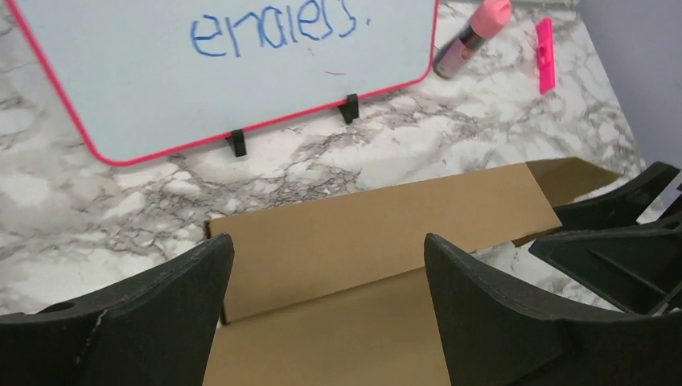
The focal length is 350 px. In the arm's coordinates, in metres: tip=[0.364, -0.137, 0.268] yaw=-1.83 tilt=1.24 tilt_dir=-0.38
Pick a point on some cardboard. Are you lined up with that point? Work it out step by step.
Cardboard: pixel (349, 241)
Going straight down, the gripper lands at: (296, 263)
Error right in the picture ~ 0.034 m
Error up in the picture ~ 0.016 m
Picture right, in the arm's axes = (cos(yaw), sin(yaw)) = (cos(-1.83), sin(-1.83)) = (-0.256, -0.967)
Picture up, in the arm's axes = (-sin(yaw), cos(yaw)) = (0.967, -0.256)
Move = error right * picture right + error up * picture up = 0.034 * (-0.256, -0.967) + 0.016 * (0.967, -0.256) = (0.007, -0.037) m
New position = tip + move = (0.364, -0.137) + (0.007, -0.037) = (0.371, -0.174) m
Distance to move = sqrt(0.007**2 + (-0.037)**2) = 0.038 m
Lined up (within 0.02 m)? 0.038 >= 0.02, so no
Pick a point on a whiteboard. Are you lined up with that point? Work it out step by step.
Whiteboard: pixel (176, 71)
Going straight down, the gripper lands at: (296, 263)
Error right in the picture ~ -0.100 m
Error up in the picture ~ 0.188 m
Picture right, in the arm's axes = (cos(yaw), sin(yaw)) = (cos(-1.83), sin(-1.83)) = (-0.256, -0.967)
Picture up, in the arm's axes = (-sin(yaw), cos(yaw)) = (0.967, -0.256)
Move = error right * picture right + error up * picture up = -0.100 * (-0.256, -0.967) + 0.188 * (0.967, -0.256) = (0.207, 0.049) m
New position = tip + move = (0.364, -0.137) + (0.207, 0.049) = (0.571, -0.088) m
Distance to move = sqrt(0.207**2 + 0.049**2) = 0.213 m
Lined up (within 0.02 m)? 0.213 >= 0.02, so no
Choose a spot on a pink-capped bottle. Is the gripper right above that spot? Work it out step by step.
Pink-capped bottle: pixel (490, 18)
Going straight down, the gripper lands at: (296, 263)
Error right in the picture ~ 0.244 m
Error up in the picture ~ 0.324 m
Picture right, in the arm's axes = (cos(yaw), sin(yaw)) = (cos(-1.83), sin(-1.83)) = (-0.256, -0.967)
Picture up, in the arm's axes = (-sin(yaw), cos(yaw)) = (0.967, -0.256)
Move = error right * picture right + error up * picture up = 0.244 * (-0.256, -0.967) + 0.324 * (0.967, -0.256) = (0.251, -0.319) m
New position = tip + move = (0.364, -0.137) + (0.251, -0.319) = (0.615, -0.456) m
Distance to move = sqrt(0.251**2 + (-0.319)**2) = 0.406 m
Lined up (within 0.02 m)? 0.406 >= 0.02, so no
